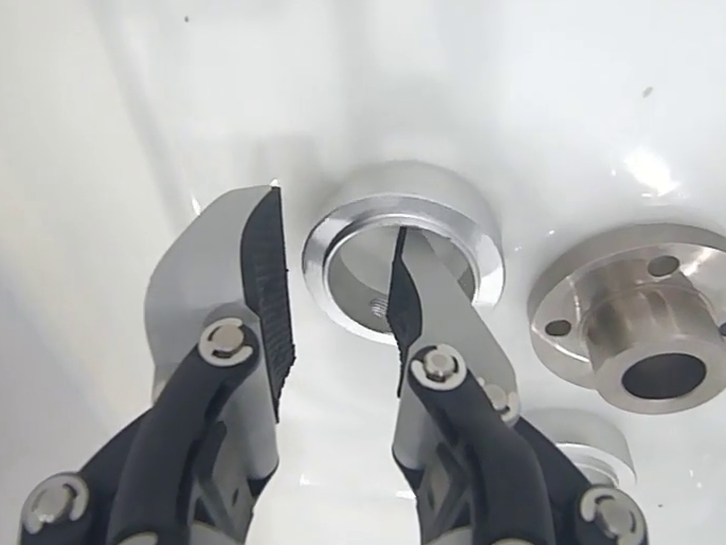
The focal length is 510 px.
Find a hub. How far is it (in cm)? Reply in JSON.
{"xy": [645, 321], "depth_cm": 11.2}
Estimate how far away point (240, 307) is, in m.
0.089
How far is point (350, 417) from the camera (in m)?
0.188
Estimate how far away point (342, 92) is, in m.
0.112
